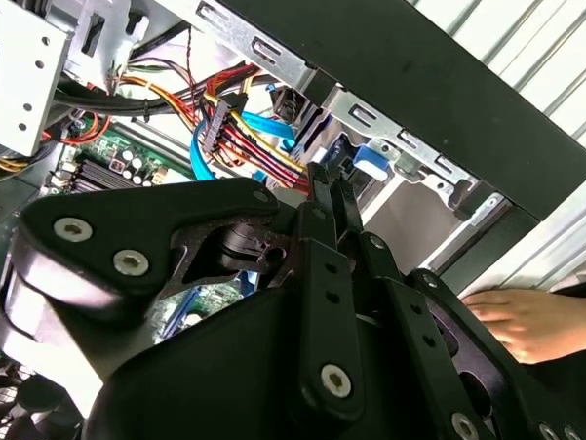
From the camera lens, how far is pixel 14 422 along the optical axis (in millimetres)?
337

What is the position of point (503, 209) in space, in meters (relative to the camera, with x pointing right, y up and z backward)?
(0.102, 0.005, -0.184)

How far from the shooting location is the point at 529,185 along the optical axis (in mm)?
175

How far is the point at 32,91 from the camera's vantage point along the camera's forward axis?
160mm

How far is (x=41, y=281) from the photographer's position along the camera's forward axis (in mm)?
68

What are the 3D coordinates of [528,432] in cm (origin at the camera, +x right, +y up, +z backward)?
(4.9, -4.4, -7.9)

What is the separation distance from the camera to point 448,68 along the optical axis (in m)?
0.147

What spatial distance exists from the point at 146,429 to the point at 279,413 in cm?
2.1

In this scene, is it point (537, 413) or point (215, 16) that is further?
point (215, 16)

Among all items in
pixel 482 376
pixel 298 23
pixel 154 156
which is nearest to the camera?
pixel 482 376

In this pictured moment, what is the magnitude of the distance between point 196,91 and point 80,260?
0.223 meters

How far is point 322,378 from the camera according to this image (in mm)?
63

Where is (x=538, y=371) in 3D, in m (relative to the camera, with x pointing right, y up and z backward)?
(0.405, -0.249, -0.624)

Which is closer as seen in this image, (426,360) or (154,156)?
(426,360)

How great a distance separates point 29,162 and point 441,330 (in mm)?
340

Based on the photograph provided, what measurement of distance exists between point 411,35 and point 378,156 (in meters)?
0.057

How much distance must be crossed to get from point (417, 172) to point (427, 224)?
0.230 ft

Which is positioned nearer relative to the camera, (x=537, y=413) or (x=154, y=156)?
(x=537, y=413)

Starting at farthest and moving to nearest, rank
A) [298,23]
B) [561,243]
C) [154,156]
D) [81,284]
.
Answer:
[561,243] → [154,156] → [298,23] → [81,284]

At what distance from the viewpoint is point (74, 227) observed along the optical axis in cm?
7.3

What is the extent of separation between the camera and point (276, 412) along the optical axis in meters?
0.063

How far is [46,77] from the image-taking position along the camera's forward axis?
15.7 centimetres

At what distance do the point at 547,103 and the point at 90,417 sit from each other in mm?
401
